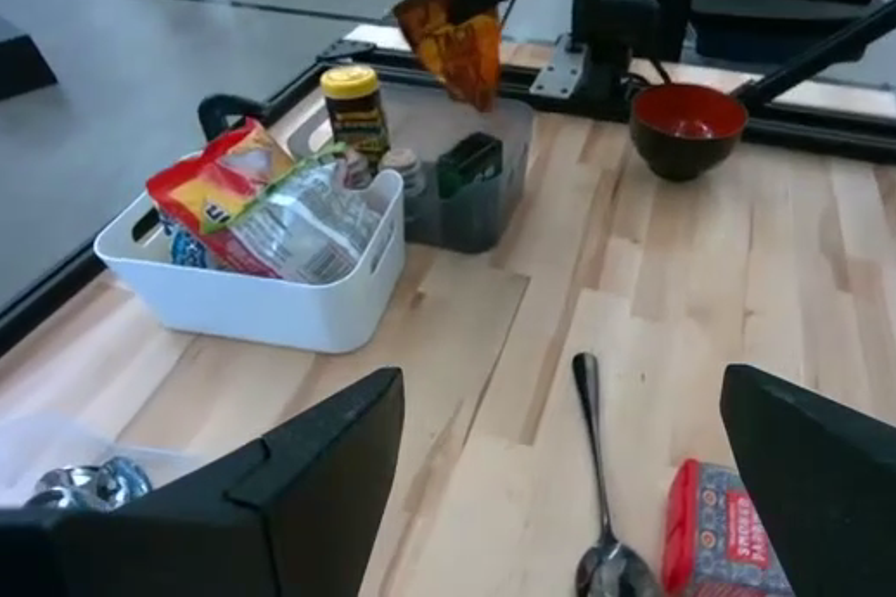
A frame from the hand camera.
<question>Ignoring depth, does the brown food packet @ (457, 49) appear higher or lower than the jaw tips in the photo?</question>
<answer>Higher</answer>
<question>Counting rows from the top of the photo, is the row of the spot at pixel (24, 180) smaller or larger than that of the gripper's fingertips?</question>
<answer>Smaller</answer>
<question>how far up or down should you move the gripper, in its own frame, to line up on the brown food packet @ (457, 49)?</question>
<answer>Up: 3.3 inches</answer>
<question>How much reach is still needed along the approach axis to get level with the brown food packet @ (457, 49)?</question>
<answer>14.3 inches</answer>
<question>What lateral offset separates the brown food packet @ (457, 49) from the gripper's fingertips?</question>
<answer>Left: 2.1 inches</answer>
